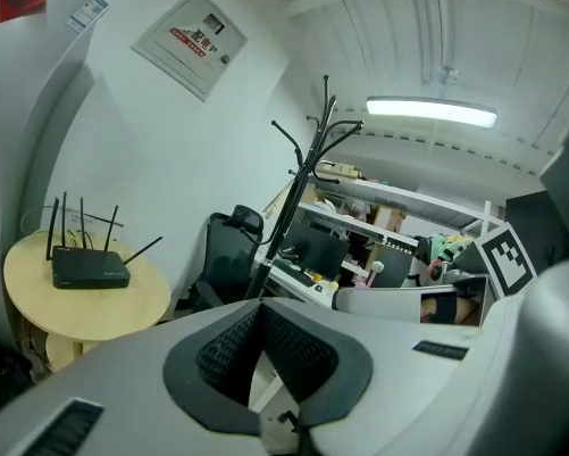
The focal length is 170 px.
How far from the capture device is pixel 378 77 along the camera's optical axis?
4.441 ft

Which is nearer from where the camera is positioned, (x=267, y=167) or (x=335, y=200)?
(x=267, y=167)

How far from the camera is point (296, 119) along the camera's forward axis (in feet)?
5.69

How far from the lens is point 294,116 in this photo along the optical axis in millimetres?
1685

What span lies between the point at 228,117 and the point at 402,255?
151.7 centimetres

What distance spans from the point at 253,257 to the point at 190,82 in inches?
52.14

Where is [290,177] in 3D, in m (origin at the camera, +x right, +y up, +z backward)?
(0.074, 0.595, -1.993)

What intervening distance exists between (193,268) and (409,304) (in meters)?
1.26

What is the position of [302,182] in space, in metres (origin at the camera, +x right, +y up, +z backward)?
(0.072, 0.174, -0.646)

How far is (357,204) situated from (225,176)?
1.91m

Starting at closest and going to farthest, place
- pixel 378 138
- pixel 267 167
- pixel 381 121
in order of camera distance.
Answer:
pixel 267 167
pixel 381 121
pixel 378 138

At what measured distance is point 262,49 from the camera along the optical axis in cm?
85.5

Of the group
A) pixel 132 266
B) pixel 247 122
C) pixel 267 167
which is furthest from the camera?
pixel 267 167

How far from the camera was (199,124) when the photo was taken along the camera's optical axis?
0.78 meters

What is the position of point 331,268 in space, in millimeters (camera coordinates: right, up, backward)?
(424, -374, -1554)

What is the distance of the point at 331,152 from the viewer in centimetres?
267.2

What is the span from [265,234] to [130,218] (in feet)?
4.76

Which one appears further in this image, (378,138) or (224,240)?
(378,138)

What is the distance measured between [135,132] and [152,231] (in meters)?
0.53

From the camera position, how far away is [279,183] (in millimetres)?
1868

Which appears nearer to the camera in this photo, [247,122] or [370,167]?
[247,122]

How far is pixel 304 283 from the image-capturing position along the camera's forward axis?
1.43 metres

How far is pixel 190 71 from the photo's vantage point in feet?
1.97
